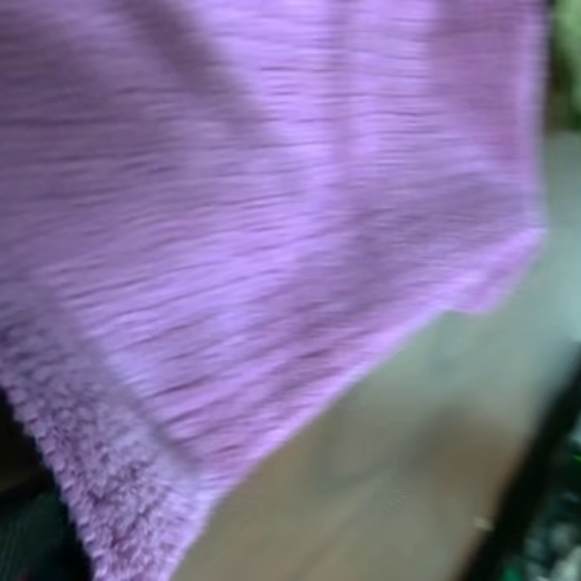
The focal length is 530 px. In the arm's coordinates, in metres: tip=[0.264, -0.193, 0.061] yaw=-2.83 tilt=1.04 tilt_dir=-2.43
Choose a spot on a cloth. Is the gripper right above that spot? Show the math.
Cloth: at (188, 191)
Spot straight below the gripper: (126, 403)
Offset right in the image ≈ 0.016 m
Offset up in the image ≈ 0.055 m
Image right, in the arm's axes = (cos(yaw), sin(yaw)) = (cos(-2.83), sin(-2.83)) = (-0.952, -0.307)
Image up, in the arm's axes = (-sin(yaw), cos(yaw)) = (0.307, -0.952)
Move = offset right × image right + offset up × image up = 0.016 × (-0.952, -0.307) + 0.055 × (0.307, -0.952) = (0.002, -0.057) m
Goal = tip + move = (0.264, -0.193) + (0.002, -0.057) = (0.266, -0.250) m
Distance to move = √(0.002² + (-0.057)²) = 0.057 m
Lined up (within 0.02 m)? 0.057 ≥ 0.02, so no
